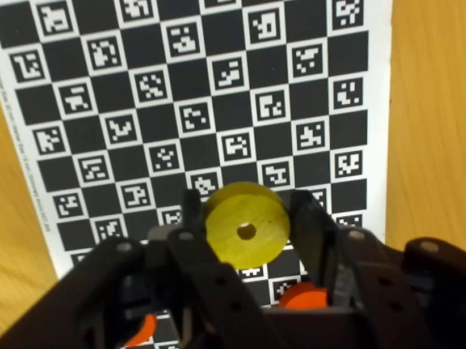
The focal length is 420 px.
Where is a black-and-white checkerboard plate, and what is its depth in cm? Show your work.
Pixel: (188, 65)
Endpoints: (8, 125), (388, 83)
Apparent span = √((388 − 8)² + (125 − 83)²) = 382 px
Actual span ≈ 20.0 cm
Depth = focal length × actual span ÷ apparent span = 420 × 20.0 ÷ 382 = 22.0 cm
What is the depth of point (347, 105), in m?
0.218
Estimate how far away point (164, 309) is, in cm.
12.3
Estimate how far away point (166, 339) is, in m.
0.278
